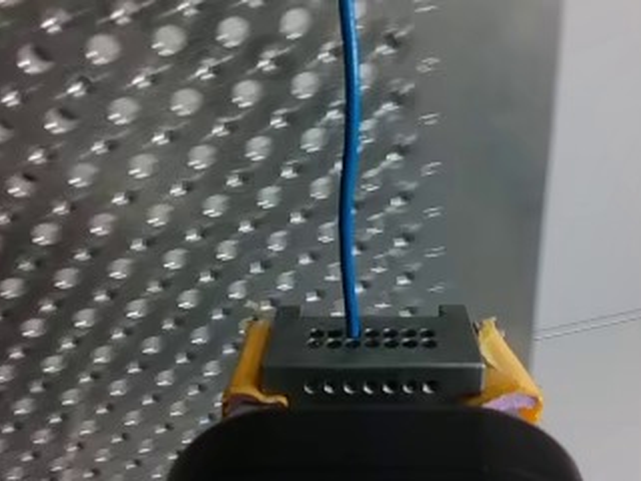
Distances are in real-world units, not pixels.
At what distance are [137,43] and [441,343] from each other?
13.9 cm

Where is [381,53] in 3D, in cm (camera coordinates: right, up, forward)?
(2.1, 6.3, 20.5)

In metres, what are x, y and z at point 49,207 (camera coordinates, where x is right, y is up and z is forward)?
(-0.094, 0.011, 0.218)

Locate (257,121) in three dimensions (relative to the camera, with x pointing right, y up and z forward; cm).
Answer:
(-2.2, 4.1, 21.2)

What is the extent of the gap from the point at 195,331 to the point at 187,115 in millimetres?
95

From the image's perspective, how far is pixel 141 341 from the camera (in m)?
0.26

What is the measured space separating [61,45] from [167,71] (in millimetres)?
31

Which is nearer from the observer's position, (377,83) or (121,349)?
(377,83)

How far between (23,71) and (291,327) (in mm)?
132

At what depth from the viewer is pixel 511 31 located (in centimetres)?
20.7

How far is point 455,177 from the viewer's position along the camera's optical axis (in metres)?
0.23

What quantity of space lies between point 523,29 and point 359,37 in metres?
0.06

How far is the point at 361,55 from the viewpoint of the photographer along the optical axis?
20.4 cm

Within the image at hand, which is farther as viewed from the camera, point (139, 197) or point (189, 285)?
point (189, 285)

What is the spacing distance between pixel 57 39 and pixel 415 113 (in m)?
0.12

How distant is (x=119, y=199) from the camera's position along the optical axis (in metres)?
0.22

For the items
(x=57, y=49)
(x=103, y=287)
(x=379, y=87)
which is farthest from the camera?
(x=103, y=287)

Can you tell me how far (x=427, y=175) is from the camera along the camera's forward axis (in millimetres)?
232

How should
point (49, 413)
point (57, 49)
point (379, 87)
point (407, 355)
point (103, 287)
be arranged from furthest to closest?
point (49, 413) → point (103, 287) → point (379, 87) → point (57, 49) → point (407, 355)

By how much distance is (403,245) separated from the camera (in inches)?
9.80

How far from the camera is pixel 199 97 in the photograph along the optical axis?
20.4 centimetres

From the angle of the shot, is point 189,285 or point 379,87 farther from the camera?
point 189,285

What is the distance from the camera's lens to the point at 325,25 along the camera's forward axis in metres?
0.20
